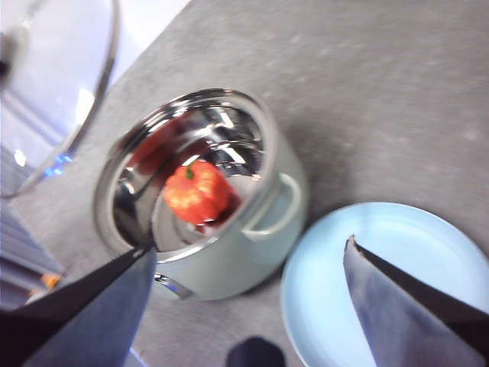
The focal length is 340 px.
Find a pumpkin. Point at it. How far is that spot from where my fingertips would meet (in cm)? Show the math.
Where the fingertips would meet: pixel (250, 249), depth ≈ 13.4 cm
Pumpkin: pixel (197, 192), depth ≈ 40.0 cm
Ahead = object depth - fingertip depth = 40.0 - 13.4 = 26.6 cm
Right of the fingertips ≈ -6.2 cm
Down from the fingertips ≈ -1.4 cm
Total distance = √(ahead² + right² + down²) = √(26.6² + (-6.2)² + (-1.4)²) = 27.3 cm
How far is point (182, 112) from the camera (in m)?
0.455
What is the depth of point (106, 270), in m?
0.100
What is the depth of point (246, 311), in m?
0.410
